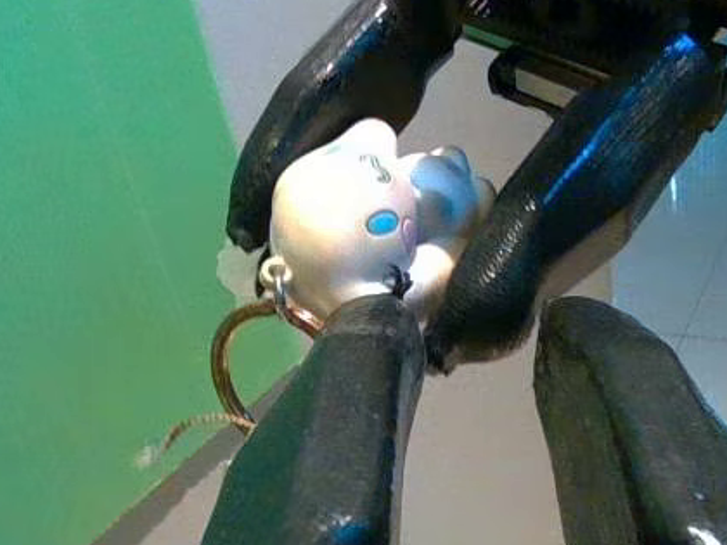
Which would the camera see as farther away: the spot at pixel column 443, row 156 or the spot at pixel column 637, row 416?
A) the spot at pixel column 443, row 156 B) the spot at pixel column 637, row 416
Answer: A)
So how far away from us is the spot at pixel column 108, row 419 in this picture?
A) 36.8 cm B) 72.9 cm C) 285.7 cm D) 144.3 cm
Answer: A)
How far does the spot at pixel column 553, row 274 lie from the point of view of this shot?
A) 36.8 cm B) 11.0 cm C) 20.1 cm D) 6.0 cm
Answer: B)
Roughly how far is the spot at pixel column 648, row 461 from the spot at pixel column 637, row 416 in the actual scene in centimetres?
Answer: 0.6 cm
Estimate depth: the spot at pixel column 187, row 64.
A) 78.7 cm B) 39.5 cm C) 156.9 cm
Answer: B)
